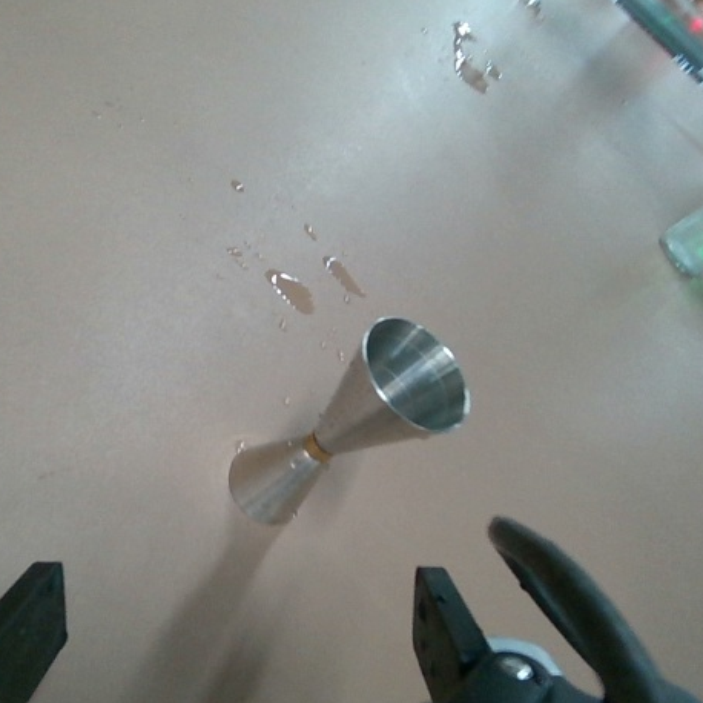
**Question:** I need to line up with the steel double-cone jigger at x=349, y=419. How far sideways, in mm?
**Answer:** 37 to the right

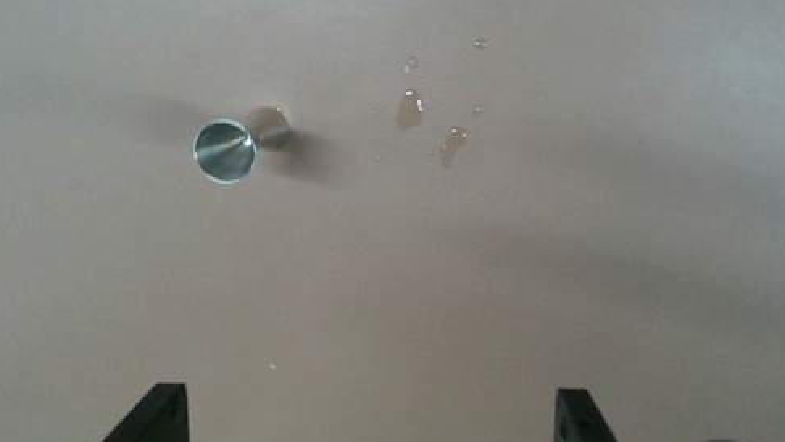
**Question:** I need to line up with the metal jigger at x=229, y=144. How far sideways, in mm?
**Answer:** 131 to the left

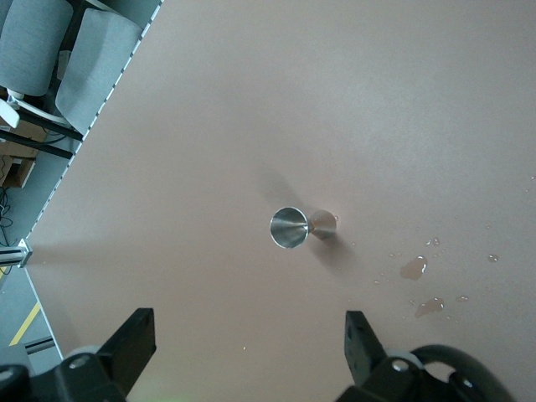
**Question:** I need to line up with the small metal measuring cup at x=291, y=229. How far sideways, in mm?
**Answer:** 34 to the right

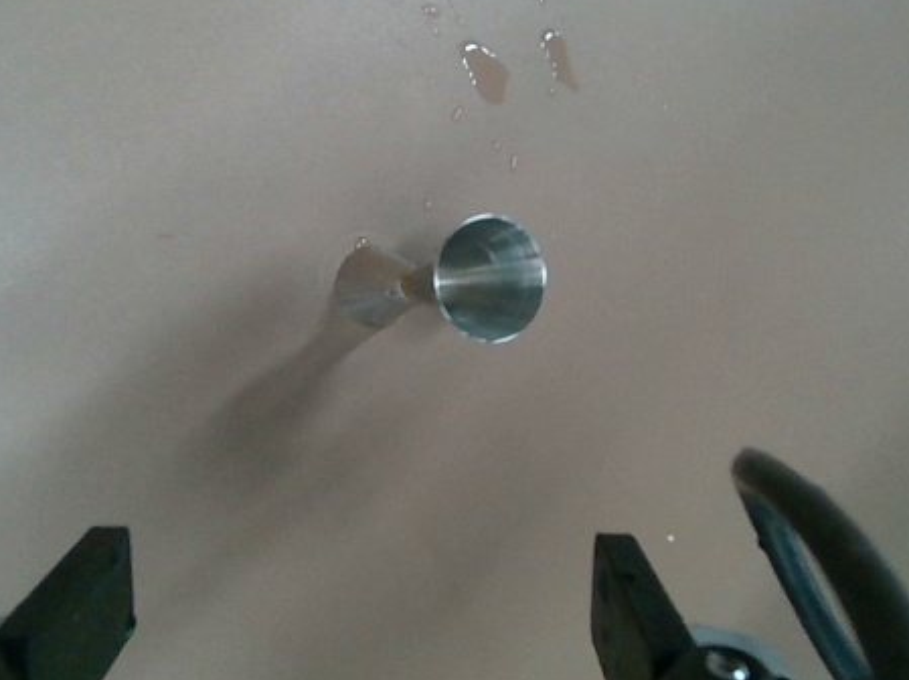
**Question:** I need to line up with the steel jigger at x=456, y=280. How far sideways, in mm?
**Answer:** 28 to the right

